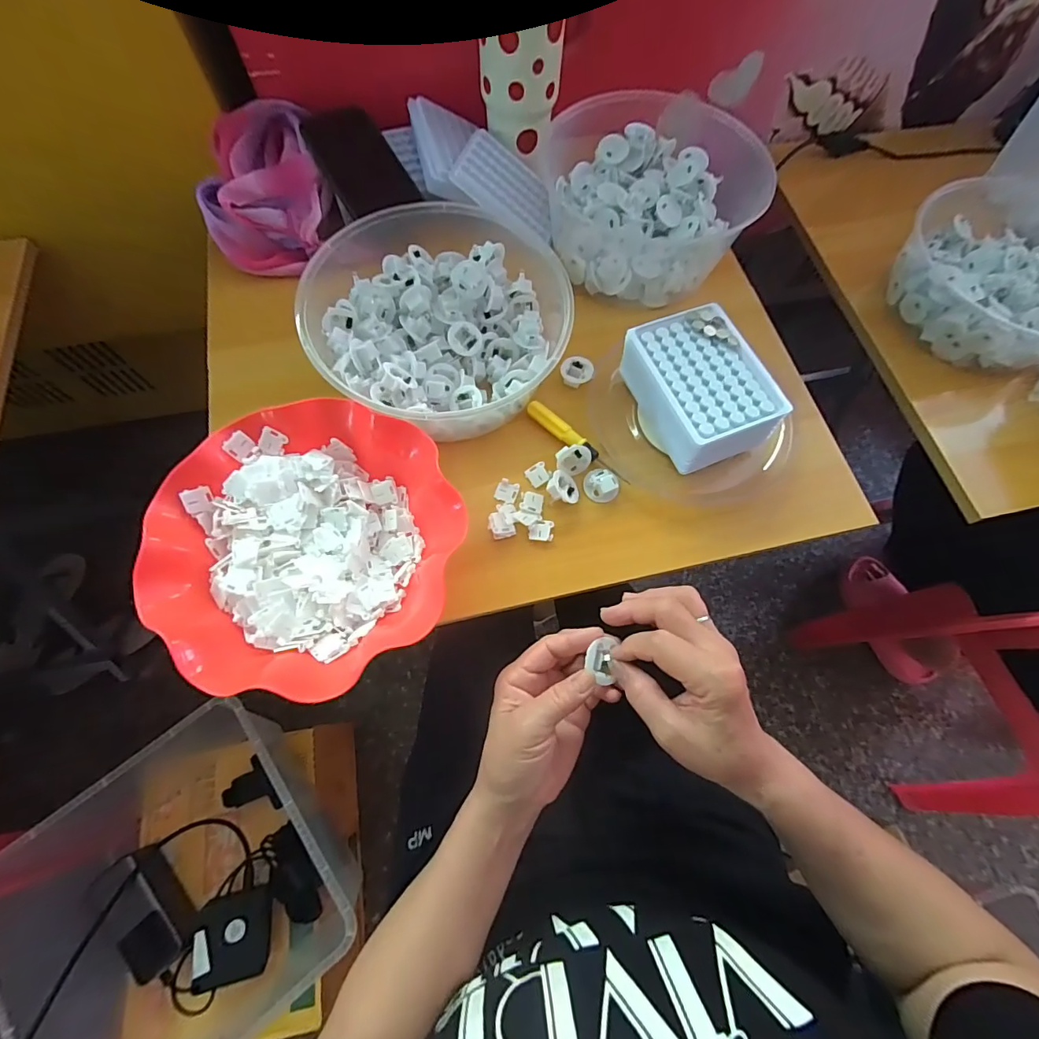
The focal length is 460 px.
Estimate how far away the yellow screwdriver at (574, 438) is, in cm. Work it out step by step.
Opposite edges: (528, 403), (624, 481)
True size across the line of sight ≈ 11.6 cm
Apparent size = √((624 - 528)² + (481 - 403)²) = 124 px
Distance = focal length × true size / apparent size = 460 × 11.6 / 124 = 43.0 cm
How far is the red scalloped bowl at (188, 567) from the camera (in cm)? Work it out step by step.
Opposite edges: (141, 533), (466, 533)
True size across the line of sight ≈ 25.6 cm
Apparent size = 466 - 141 = 325 px
Distance = focal length × true size / apparent size = 460 × 25.6 / 325 = 36.2 cm
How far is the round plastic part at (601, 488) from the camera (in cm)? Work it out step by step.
Opposite edges: (582, 486), (619, 486)
True size across the line of sight ≈ 3.4 cm
Apparent size = 619 - 582 = 37 px
Distance = focal length × true size / apparent size = 460 × 3.4 / 37 = 42.3 cm
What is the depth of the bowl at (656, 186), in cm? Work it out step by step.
Opposite edges: (538, 171), (776, 171)
True size across the line of sight ≈ 26.0 cm
Apparent size = 776 - 538 = 238 px
Distance = focal length × true size / apparent size = 460 × 26.0 / 238 = 50.3 cm
